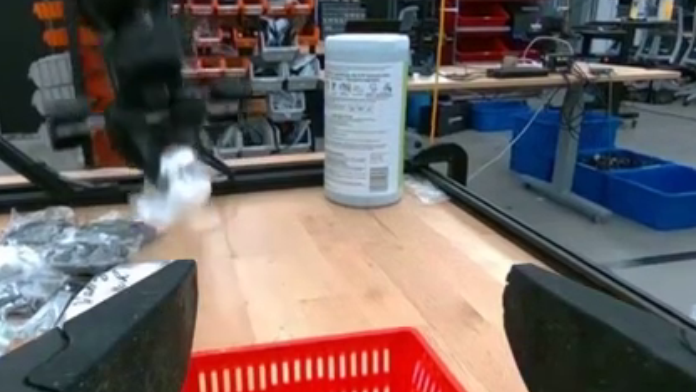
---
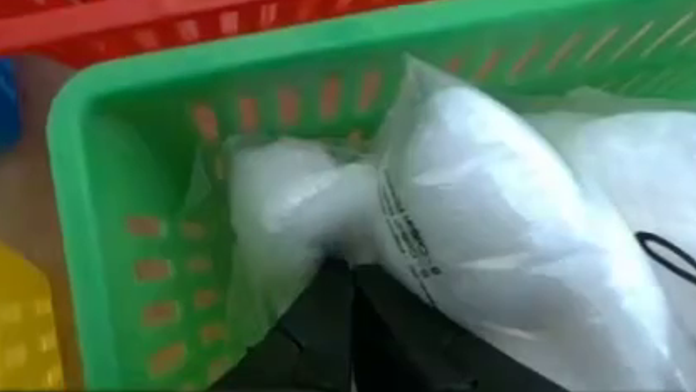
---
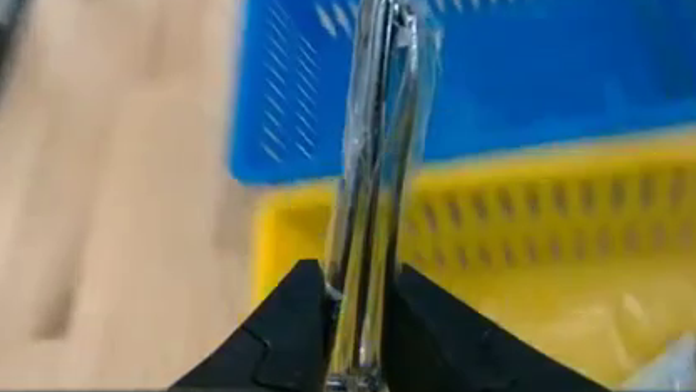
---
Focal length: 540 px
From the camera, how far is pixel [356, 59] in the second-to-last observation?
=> Roughly 9.0 cm.
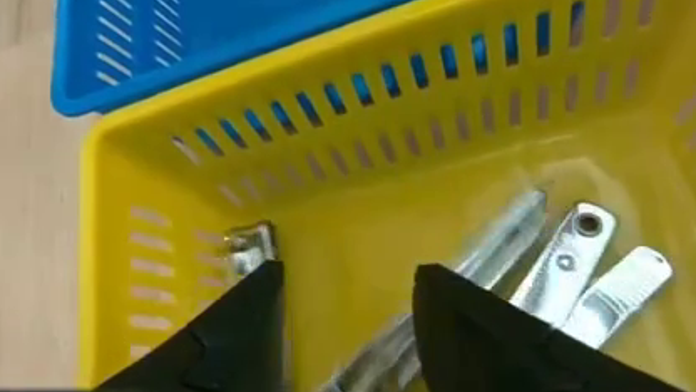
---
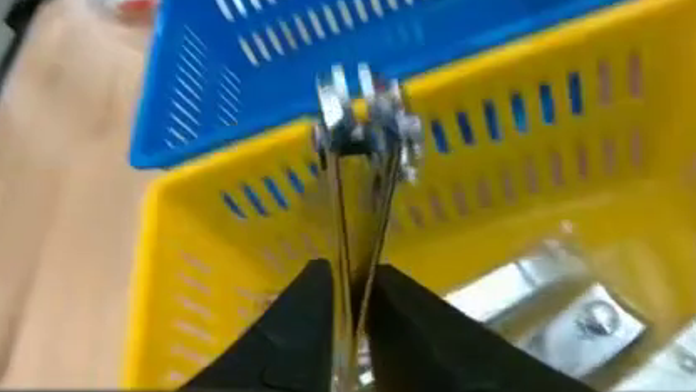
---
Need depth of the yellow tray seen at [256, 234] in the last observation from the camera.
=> About 16.9 cm.
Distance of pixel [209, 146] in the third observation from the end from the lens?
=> Roughly 24.7 cm.
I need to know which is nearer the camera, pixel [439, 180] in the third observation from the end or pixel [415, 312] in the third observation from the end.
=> Pixel [415, 312] in the third observation from the end is the nearer one.
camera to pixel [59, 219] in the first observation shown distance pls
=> Maybe 59.2 cm.
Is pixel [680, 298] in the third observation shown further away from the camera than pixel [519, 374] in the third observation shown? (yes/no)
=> yes
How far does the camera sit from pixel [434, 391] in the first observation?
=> That's 30.8 cm.
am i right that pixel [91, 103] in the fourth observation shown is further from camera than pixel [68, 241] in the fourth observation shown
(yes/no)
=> no
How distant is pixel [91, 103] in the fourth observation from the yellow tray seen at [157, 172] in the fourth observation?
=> I'd say 2.5 cm.
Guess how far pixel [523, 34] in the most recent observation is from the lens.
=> Somewhere near 13.8 cm.
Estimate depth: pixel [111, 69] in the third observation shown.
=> The camera is 28.9 cm from pixel [111, 69] in the third observation shown.
